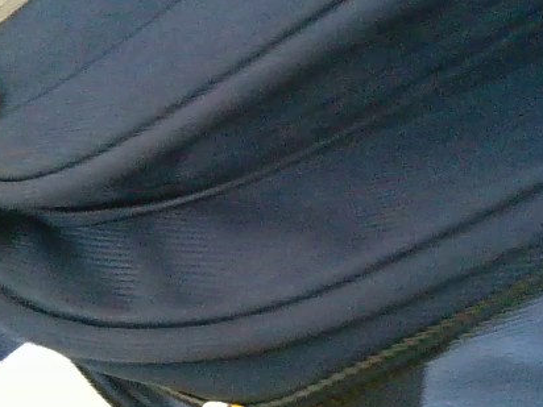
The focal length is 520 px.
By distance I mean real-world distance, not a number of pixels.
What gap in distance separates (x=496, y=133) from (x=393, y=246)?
0.022 metres

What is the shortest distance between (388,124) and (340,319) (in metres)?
0.029

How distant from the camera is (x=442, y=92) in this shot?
7.7 centimetres

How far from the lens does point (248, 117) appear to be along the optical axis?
80 millimetres

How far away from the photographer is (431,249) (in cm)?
7.4

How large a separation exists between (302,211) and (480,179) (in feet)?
0.085

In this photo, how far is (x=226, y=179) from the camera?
0.278 ft

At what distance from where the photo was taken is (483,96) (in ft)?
0.251

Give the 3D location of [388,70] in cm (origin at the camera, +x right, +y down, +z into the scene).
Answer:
(1.6, -1.9, 7.4)

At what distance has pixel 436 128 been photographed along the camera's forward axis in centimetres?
7.6

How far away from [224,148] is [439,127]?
0.106 ft

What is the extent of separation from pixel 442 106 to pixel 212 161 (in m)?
0.036

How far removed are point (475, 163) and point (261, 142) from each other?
0.103ft

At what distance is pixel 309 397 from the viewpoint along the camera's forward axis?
0.246ft

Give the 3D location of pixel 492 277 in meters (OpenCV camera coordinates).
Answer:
(0.031, 0.010, 0.073)

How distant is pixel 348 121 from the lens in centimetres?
7.7

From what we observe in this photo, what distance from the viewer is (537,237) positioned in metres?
0.072

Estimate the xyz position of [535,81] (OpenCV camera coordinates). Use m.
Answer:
(0.038, -0.017, 0.076)
